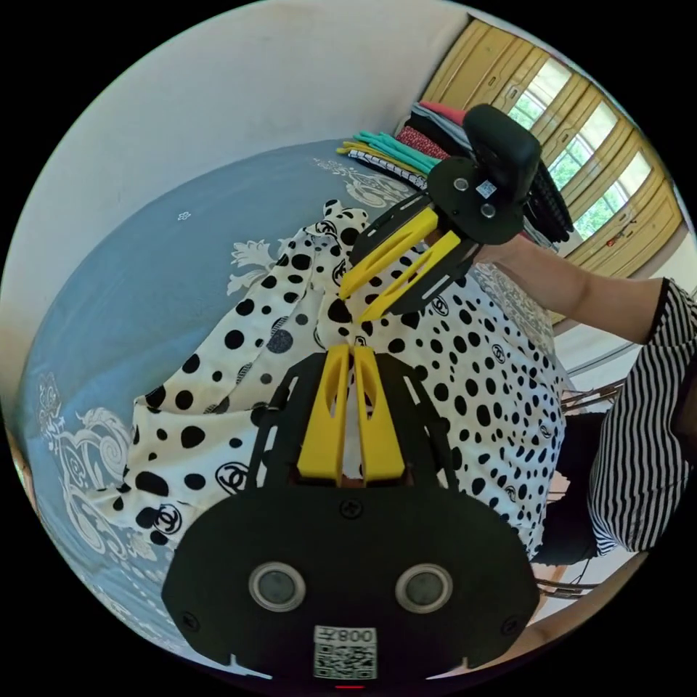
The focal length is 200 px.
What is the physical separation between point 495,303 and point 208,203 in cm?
69.4

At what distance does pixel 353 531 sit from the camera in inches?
1.63

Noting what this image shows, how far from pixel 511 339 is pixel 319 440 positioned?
1.690ft

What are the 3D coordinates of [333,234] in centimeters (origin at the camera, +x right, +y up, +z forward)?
(-3.1, 19.7, 30.2)

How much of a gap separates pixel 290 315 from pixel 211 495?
0.747ft

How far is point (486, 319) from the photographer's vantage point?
37.4 cm

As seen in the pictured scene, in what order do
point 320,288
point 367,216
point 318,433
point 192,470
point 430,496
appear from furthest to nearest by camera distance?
point 367,216
point 320,288
point 192,470
point 318,433
point 430,496

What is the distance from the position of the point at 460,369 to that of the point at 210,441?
356 mm

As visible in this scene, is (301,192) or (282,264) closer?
(282,264)

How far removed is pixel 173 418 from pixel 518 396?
56.5 cm

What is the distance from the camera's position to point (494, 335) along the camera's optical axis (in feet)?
1.20

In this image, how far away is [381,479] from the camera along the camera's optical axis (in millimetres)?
62

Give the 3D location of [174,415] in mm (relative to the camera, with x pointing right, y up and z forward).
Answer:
(-181, -62, 153)

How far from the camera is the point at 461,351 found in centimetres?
32.0

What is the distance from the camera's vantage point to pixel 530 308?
19.81 inches

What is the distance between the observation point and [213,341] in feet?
0.66

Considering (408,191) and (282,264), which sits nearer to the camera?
(282,264)

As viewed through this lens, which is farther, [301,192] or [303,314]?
[301,192]

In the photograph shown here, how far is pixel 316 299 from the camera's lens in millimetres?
271

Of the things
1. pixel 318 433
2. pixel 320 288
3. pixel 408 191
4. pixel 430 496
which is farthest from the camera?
pixel 408 191

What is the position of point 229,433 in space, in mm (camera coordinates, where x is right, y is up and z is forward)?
(-126, -81, 178)

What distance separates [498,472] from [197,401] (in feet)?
1.50

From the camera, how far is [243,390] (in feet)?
0.67
